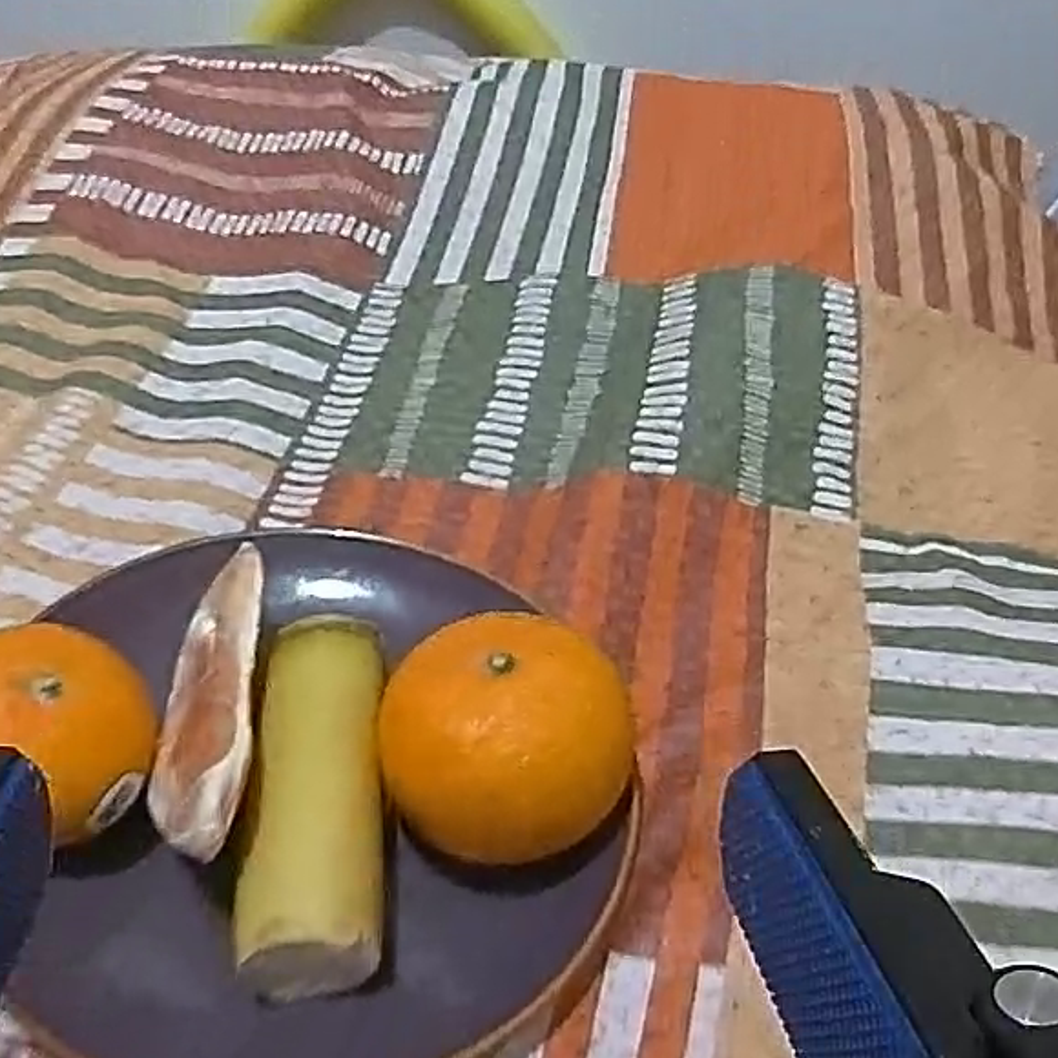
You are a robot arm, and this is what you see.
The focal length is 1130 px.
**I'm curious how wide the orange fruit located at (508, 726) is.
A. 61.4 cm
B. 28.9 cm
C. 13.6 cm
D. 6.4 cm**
D

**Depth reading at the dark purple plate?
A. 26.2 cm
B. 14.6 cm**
A

